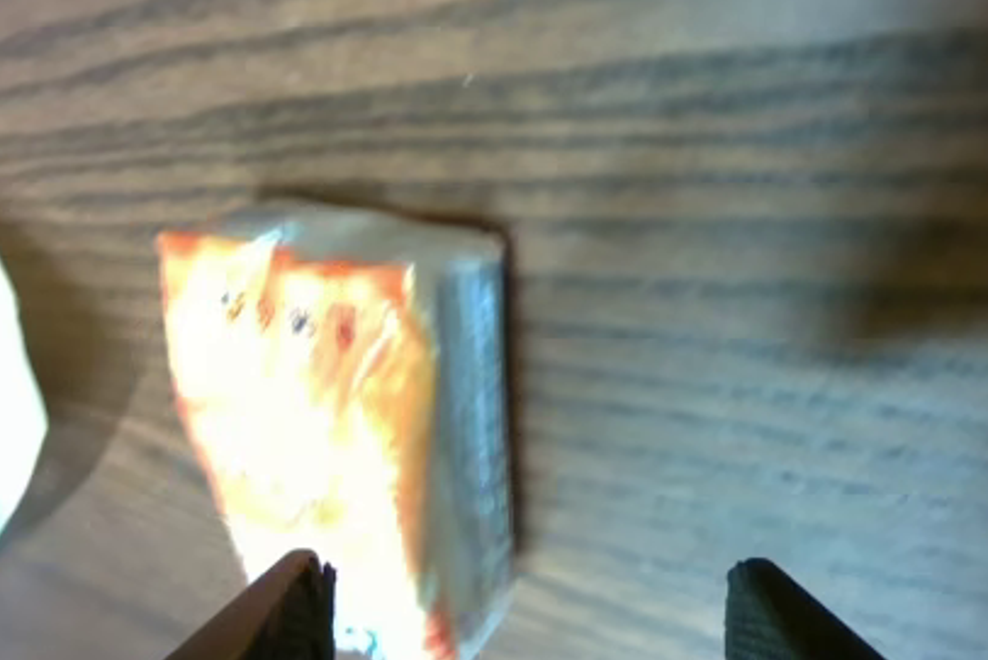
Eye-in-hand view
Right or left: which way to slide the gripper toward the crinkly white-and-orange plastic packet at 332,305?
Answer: left
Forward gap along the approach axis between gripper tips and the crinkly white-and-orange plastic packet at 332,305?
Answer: 1.2 inches
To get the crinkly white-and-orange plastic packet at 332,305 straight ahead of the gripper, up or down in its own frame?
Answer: up
